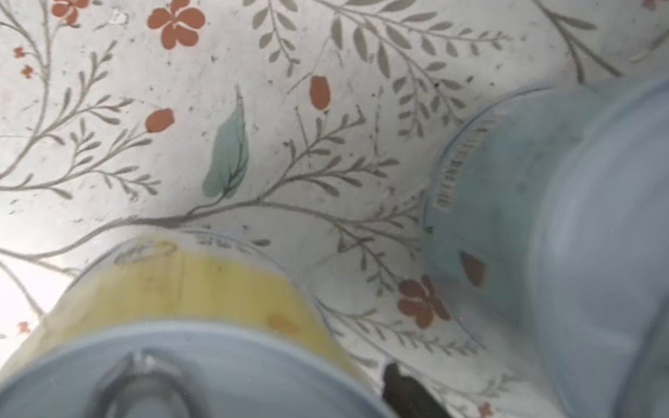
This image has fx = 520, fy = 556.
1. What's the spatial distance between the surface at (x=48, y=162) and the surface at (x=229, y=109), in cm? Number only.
6.0
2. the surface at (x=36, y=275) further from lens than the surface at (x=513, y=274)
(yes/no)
yes
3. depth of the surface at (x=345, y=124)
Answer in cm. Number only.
15.8
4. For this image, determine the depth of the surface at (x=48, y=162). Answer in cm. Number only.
14.8
